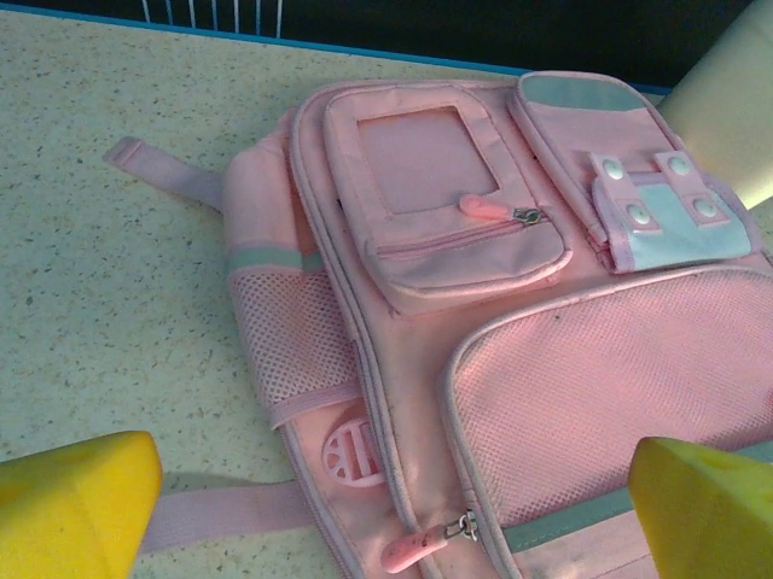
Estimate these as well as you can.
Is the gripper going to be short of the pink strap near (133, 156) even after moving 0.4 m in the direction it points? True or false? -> False
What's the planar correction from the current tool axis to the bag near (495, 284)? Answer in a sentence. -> The alignment correction needed for the bag near (495, 284) in the end effector's frame is 0.050 m right and 0.031 m down.
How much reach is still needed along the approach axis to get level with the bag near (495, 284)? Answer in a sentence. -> Moving straight along its axis, the tool tip reaches the level of the bag after 0.142 m.
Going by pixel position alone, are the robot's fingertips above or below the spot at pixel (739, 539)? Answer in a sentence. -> The robot's fingertips appear above the spot at pixel (739, 539) in the shot.
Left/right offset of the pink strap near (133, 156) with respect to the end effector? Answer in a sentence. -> Lining my fingers up with the pink strap near (133, 156) takes a sideways move of 0.186 m left.
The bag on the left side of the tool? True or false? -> False
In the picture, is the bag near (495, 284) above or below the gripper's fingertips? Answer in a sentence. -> In the picture, the bag near (495, 284) is above the gripper's fingertips.
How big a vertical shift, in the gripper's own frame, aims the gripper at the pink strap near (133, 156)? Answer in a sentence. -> In the gripper's frame, the pink strap near (133, 156) sits relative to its pointing line, up or down, at 0.006 m up.
